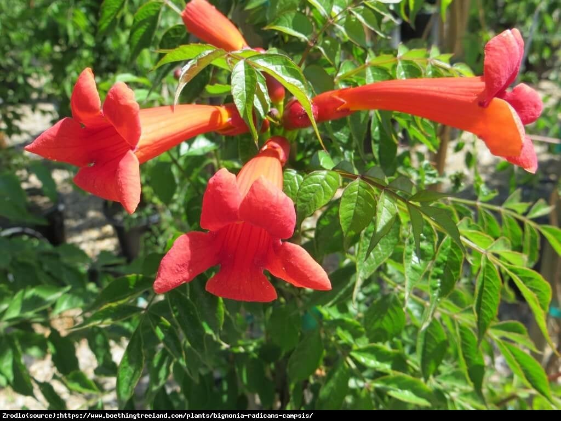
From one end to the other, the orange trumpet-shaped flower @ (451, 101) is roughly 3 in.
